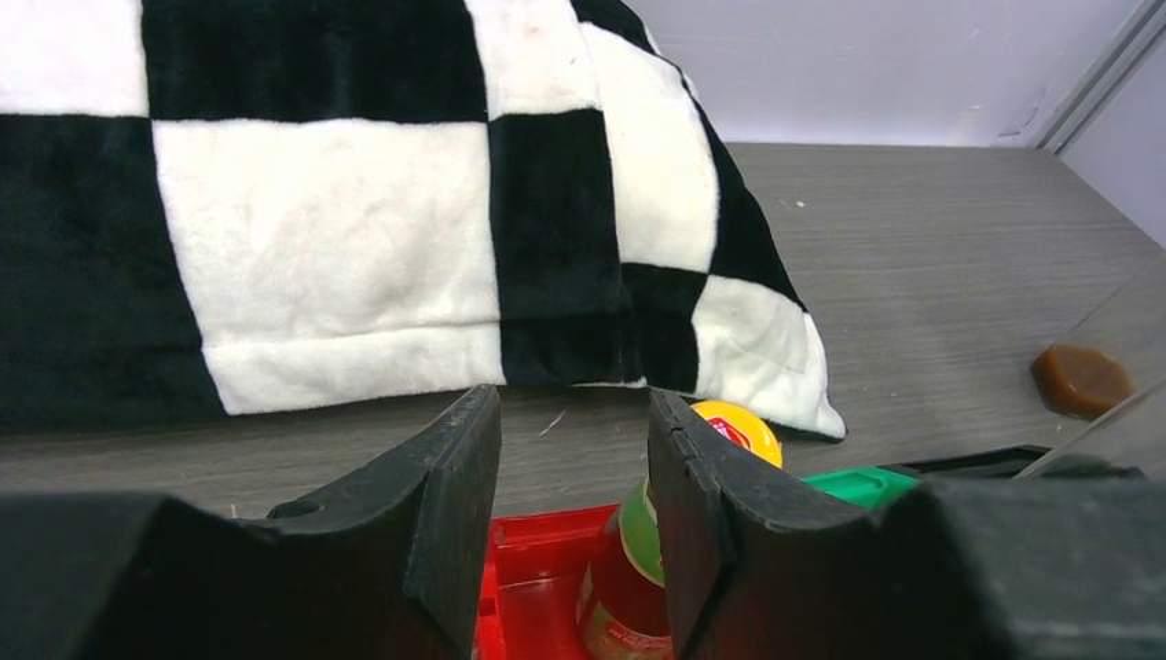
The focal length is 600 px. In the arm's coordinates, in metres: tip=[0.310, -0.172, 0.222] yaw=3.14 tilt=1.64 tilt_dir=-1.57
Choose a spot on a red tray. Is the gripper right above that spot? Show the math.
Red tray: at (541, 543)
Spot straight below the gripper: (516, 650)
Offset right in the picture: about 0.007 m
Offset up in the picture: about 0.037 m
Picture right, in the arm's axes = (cos(yaw), sin(yaw)) = (cos(3.14), sin(3.14)) = (-1.000, 0.002)
Picture up, in the arm's axes = (-sin(yaw), cos(yaw)) = (-0.002, -1.000)
Move = offset right * picture right + offset up * picture up = 0.007 * (-1.000, 0.002) + 0.037 * (-0.002, -1.000) = (-0.007, -0.037) m
Target = tip + move = (0.310, -0.172) + (-0.007, -0.037) = (0.303, -0.209) m
Distance to move = sqrt((-0.007)^2 + (-0.037)^2) = 0.038 m
Lined up (within 0.02 m)? 0.038 >= 0.02, so no
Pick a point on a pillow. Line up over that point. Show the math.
Pillow: at (354, 200)
Spot straight below the gripper: (516, 650)
Offset right in the picture: about -0.097 m
Offset up in the picture: about 0.147 m
Picture right, in the arm's axes = (cos(yaw), sin(yaw)) = (cos(3.14), sin(3.14)) = (-1.000, 0.002)
Picture up, in the arm's axes = (-sin(yaw), cos(yaw)) = (-0.002, -1.000)
Move = offset right * picture right + offset up * picture up = -0.097 * (-1.000, 0.002) + 0.147 * (-0.002, -1.000) = (0.097, -0.147) m
Target = tip + move = (0.310, -0.172) + (0.097, -0.147) = (0.407, -0.319) m
Distance to move = sqrt(0.097^2 + (-0.147)^2) = 0.176 m
Lined up already (within 0.02 m)? 0.176 >= 0.02, so no
